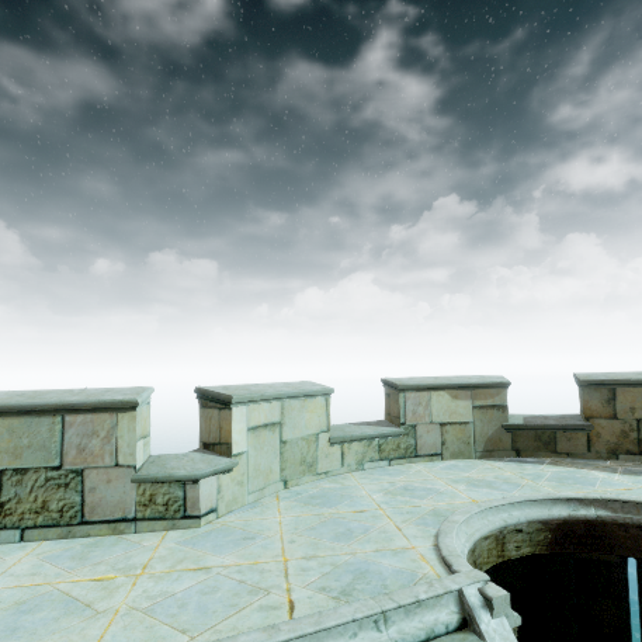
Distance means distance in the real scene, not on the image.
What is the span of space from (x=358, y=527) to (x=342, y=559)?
33.3 inches

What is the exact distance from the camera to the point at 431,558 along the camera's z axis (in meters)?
3.87

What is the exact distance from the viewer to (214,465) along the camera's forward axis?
5242 mm

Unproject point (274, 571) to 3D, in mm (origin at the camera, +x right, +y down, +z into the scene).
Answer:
(-393, 2181, 3772)

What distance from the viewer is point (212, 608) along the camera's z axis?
3.19 m

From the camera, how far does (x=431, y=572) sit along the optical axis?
3.60 m

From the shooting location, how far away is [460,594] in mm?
3137

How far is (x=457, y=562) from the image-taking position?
11.9 feet

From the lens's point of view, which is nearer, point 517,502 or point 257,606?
point 257,606

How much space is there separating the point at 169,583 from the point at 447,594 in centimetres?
223

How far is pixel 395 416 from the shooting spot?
8117 mm

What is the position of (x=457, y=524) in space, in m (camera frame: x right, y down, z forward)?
(1.44, 2.17, 4.54)

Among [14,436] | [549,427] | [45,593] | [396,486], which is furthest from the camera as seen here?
[549,427]

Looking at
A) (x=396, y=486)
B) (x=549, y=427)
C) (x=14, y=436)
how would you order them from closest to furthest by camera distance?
(x=14, y=436) < (x=396, y=486) < (x=549, y=427)

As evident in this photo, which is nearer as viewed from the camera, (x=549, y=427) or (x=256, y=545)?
(x=256, y=545)

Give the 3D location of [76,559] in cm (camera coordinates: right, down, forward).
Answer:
(-229, 228, 422)

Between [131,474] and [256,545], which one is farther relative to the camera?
[131,474]

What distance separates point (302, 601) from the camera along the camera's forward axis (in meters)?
3.23

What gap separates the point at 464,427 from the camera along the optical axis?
816cm

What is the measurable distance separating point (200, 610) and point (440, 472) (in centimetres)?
487

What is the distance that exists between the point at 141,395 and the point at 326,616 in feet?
10.7

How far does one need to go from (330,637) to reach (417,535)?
6.31 ft

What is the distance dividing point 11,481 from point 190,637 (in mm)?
3106
